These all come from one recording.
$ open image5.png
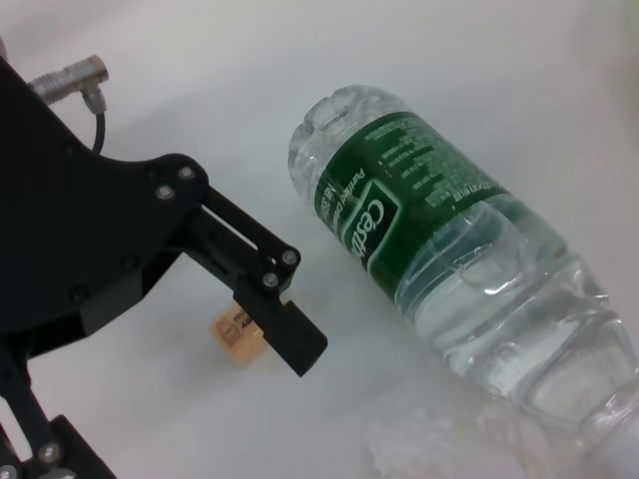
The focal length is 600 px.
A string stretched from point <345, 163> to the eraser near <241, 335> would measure 8.6 centimeters.
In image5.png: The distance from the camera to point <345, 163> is 22.6 centimeters.
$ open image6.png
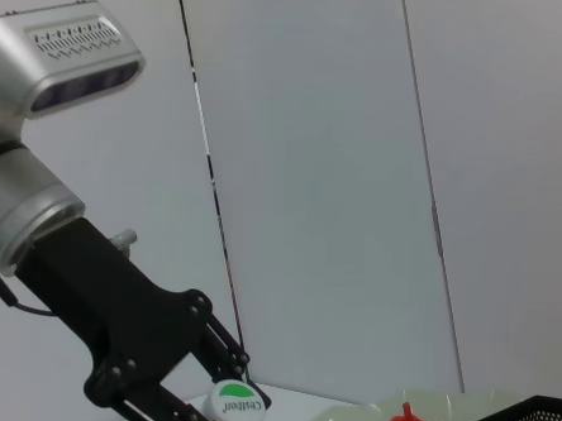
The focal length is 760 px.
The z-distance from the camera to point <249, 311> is 101.5 centimeters.
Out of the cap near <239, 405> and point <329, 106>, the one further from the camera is point <329, 106>.
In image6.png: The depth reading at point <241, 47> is 92.8 centimeters.
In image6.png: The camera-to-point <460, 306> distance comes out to 69.8 centimeters.
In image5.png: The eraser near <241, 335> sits 25.3 centimeters from the camera.
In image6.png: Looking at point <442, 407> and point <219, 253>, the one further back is point <219, 253>.
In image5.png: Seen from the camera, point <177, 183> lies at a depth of 16.0 centimeters.
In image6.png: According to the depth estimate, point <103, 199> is 95.5 centimeters from the camera.
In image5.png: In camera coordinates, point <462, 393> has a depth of 23.2 centimeters.
